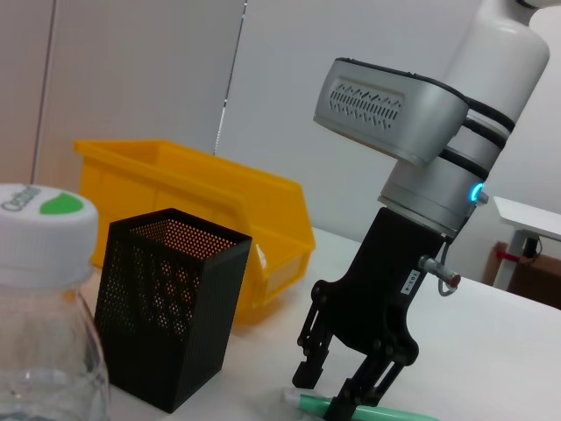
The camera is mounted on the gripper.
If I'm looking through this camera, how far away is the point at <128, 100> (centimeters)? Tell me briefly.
About 66.2 cm from the camera.
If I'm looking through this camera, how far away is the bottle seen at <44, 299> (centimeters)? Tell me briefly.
About 13.7 cm from the camera.
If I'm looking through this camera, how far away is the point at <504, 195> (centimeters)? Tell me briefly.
About 265.8 cm from the camera.
